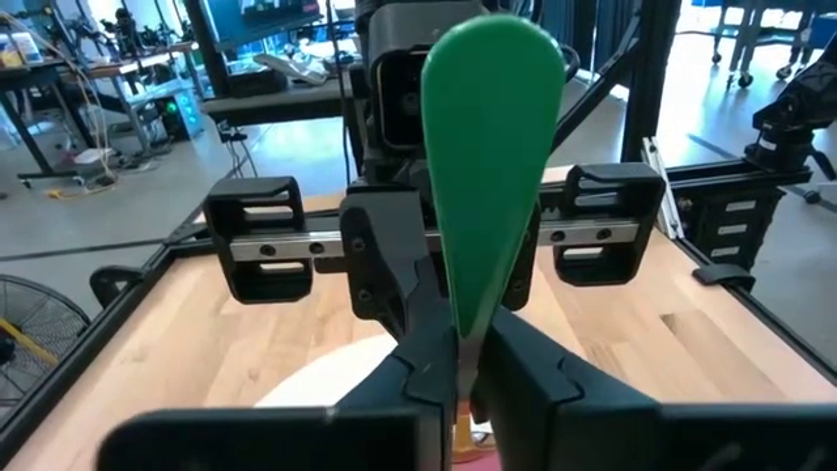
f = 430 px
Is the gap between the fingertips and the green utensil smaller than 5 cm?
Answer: no
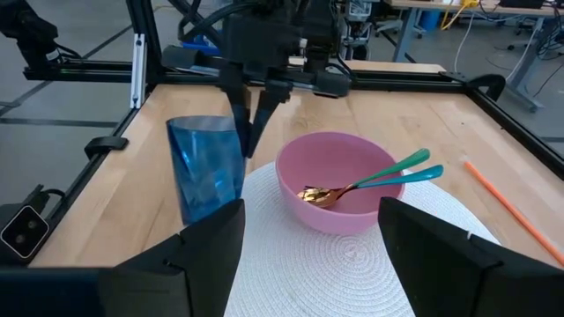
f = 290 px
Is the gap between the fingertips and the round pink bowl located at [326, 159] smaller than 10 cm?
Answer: no
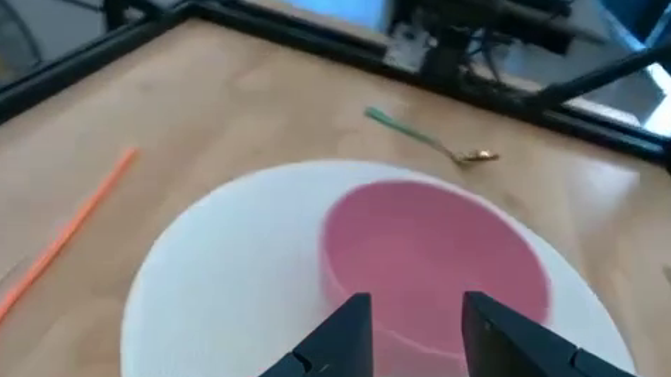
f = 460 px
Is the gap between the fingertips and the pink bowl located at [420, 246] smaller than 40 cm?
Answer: yes
